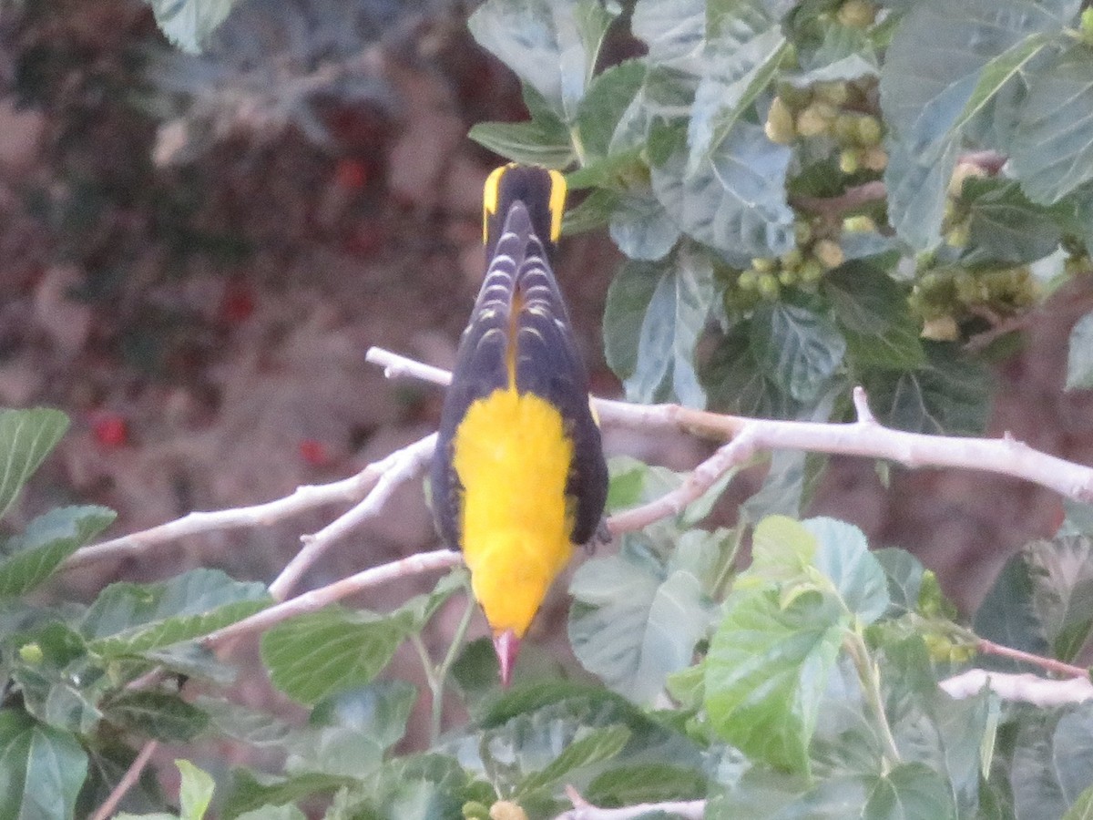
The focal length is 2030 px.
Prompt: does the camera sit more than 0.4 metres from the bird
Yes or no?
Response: yes

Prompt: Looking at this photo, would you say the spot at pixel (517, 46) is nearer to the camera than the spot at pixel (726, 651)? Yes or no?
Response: no

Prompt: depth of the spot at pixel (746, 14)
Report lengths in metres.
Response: About 0.602 metres from the camera.

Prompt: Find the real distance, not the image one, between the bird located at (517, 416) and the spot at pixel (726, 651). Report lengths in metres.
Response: About 0.285 metres.

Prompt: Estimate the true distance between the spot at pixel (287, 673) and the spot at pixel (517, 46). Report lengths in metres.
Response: approx 0.225 metres

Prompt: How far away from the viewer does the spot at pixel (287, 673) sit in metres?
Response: Maybe 0.689 metres.

